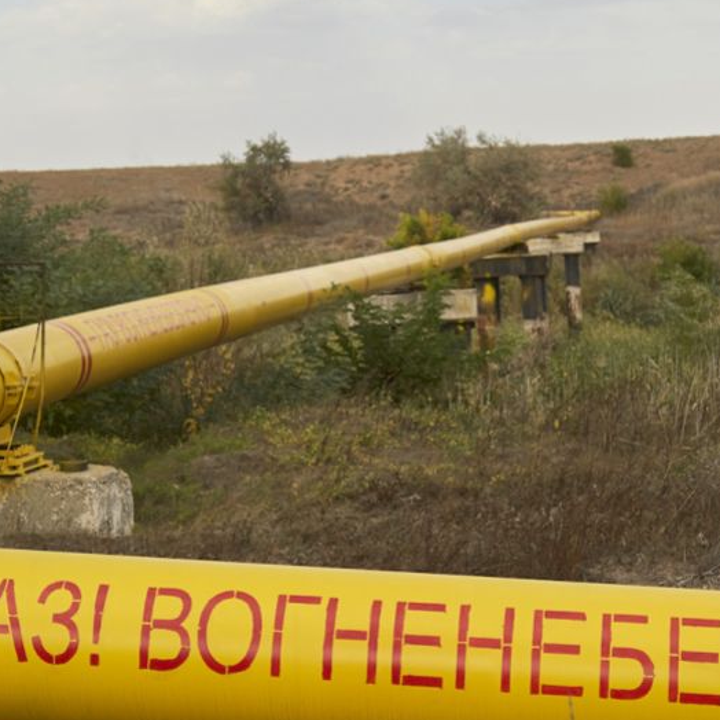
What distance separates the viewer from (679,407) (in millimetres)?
9156

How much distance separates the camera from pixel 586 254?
93.1 feet

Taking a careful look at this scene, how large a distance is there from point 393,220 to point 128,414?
28807 millimetres

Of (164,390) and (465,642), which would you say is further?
(164,390)

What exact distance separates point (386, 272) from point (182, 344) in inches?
210

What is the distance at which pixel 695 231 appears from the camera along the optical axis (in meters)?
30.5

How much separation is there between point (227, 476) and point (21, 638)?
5.83 m

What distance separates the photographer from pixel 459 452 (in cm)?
917

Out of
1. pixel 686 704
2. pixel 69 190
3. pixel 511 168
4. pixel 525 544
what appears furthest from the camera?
pixel 69 190

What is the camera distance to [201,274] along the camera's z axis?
17.8m

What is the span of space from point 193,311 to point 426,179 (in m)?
30.8

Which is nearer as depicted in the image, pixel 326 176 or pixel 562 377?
pixel 562 377

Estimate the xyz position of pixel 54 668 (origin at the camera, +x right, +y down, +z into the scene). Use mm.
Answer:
(-830, 837, 3819)

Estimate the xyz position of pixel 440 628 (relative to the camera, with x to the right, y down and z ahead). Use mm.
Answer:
(211, 705, 3674)

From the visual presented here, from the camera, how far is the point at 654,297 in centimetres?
2144

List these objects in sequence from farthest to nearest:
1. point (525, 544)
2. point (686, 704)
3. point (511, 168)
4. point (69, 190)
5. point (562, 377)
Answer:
1. point (69, 190)
2. point (511, 168)
3. point (562, 377)
4. point (525, 544)
5. point (686, 704)

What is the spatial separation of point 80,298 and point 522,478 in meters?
6.08

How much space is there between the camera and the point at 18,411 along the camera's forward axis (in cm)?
793

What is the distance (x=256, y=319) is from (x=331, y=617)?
798 centimetres

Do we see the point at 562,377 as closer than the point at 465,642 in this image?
No

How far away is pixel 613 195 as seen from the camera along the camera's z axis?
40070 mm

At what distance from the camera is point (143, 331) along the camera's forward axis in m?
9.45

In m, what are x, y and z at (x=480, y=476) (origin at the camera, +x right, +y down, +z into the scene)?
(0.72, 0.69, 8.35)
